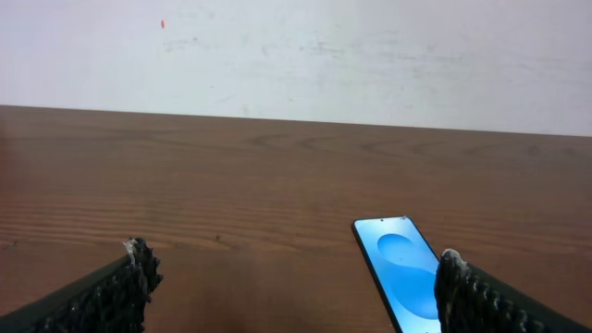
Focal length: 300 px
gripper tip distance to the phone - 24.7 cm
